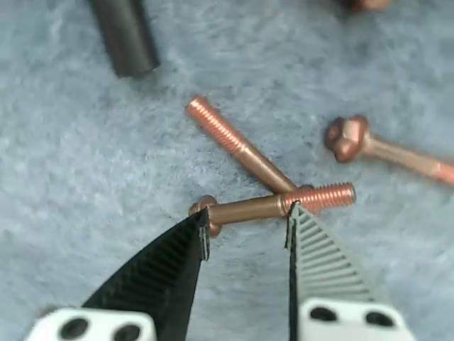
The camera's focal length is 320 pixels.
Query: What is the longest measurement of the copper-coloured threaded metal bolt at (199,109)?
Result: 0.06m
Query: What distance is the copper bolt at (349,138) from the camera at?
Result: 0.13m
Query: how far the copper bolt at (349,138) from the copper-coloured threaded metal bolt at (199,109)
Result: 0.06m
